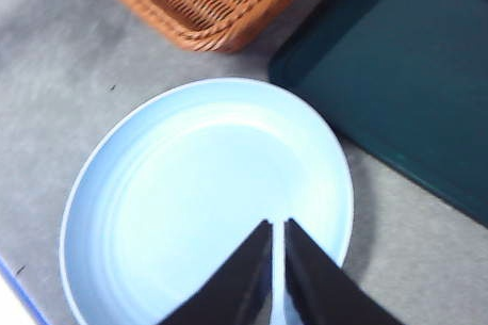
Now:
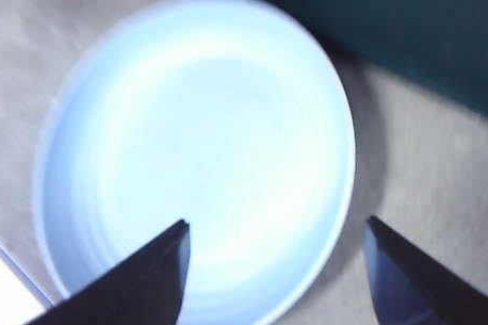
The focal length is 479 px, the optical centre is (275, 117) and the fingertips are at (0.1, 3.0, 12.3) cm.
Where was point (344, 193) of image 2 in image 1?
[340, 251]
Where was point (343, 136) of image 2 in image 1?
[343, 201]
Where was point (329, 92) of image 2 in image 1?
[334, 166]
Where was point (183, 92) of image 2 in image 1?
[208, 152]
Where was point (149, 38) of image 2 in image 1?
[187, 105]
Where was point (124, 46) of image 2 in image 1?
[164, 108]
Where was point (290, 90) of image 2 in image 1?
[299, 161]
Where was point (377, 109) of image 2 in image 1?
[369, 189]
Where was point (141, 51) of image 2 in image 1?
[177, 114]
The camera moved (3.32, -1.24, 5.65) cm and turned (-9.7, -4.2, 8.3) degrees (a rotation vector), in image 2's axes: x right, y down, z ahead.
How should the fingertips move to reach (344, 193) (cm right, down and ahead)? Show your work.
In image 1: (340, 251)
Lens distortion: small
Without the rotation = (340, 251) rotated by (9.7, 4.2, -8.3) degrees = (386, 155)
Disparity in x = 386 − 344 = 42 px
Pixels from centre = 386 − 275 = 111 px
Depth = (focal length × move right − pixels from centre × move ahead) ÷ disparity = (479 × 3.32 − 111 × 5.65) ÷ 42 = (1590.28 − 627.15) ÷ 42 = 963.13 ÷ 42 = 22.9 cm
Right of the camera = (x − centre x) × depth ÷ focal length = (344 − 275) × 22.9 ÷ 479 = 3.3 cm
Down from the camera = (y − centre y) × depth ÷ focal length = (193 − 117) × 22.9 ÷ 479 = 3.6 cm
From the fingertips = (right, down, depth) − fingertips = (3.3, 3.6, 22.9) − (0.1, 3.0, 12.3) = (3.2, 0.6, 10.6) cm
Would closing now pinch that exact spot? no
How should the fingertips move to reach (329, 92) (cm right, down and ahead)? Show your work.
In image 1: (334, 166)
Lens distortion: small
Without the rotation = (334, 166) rotated by (9.7, 4.2, -8.3) degrees = (371, 73)
Disparity in x = 371 − 329 = 42 px
Pixels from centre = 371 − 275 = 96 px
Depth = (focal length × move right − pixels from centre × move ahead) ÷ disparity = (479 × 3.32 − 96 × 5.65) ÷ 42 = (1590.28 − 542.4) ÷ 42 = 1047.88 ÷ 42 = 24.9 cm
Right of the camera = (x − centre x) × depth ÷ focal length = (329 − 275) × 24.9 ÷ 479 = 2.8 cm
Down from the camera = (y − centre y) × depth ÷ focal length = (92 − 117) × 24.9 ÷ 479 = -1.3 cm
From the fingertips = (right, down, depth) − fingertips = (2.8, -1.3, 24.9) − (0.1, 3.0, 12.3) = (2.7, -4.3, 12.6) cm
Would closing now pinch that exact spot? no
